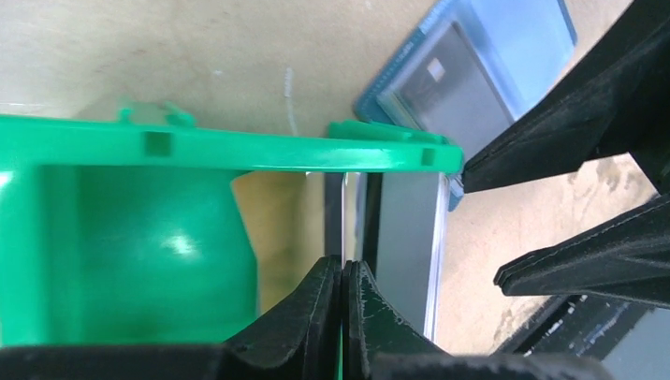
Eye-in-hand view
Prompt: how far is the surface at (449, 268) from the surface at (419, 289) in real life
I need it in meters.
Response: Approximately 0.106 meters

Prompt: How distant is the surface at (498, 167) from the surface at (157, 204), in meters?
Response: Approximately 0.148 meters

Prompt: Camera distance of the surface at (498, 167), in meters?
Response: Approximately 0.158 meters

Prompt: The surface at (157, 204) — depth, in meters?
Response: Approximately 0.184 meters

Prompt: What's the range from the camera to the surface at (449, 268), in meters?
Response: Approximately 0.283 meters

Prompt: I'd like the distance from the camera to the surface at (3, 66). I need it in meters.
Response: Approximately 0.151 meters

Prompt: Say which is nearer to the lens: the surface at (270, 245) or the surface at (598, 310).
Response: The surface at (270, 245)

Prompt: depth from camera for the surface at (419, 289)
I need it in meters.
Response: Approximately 0.186 meters

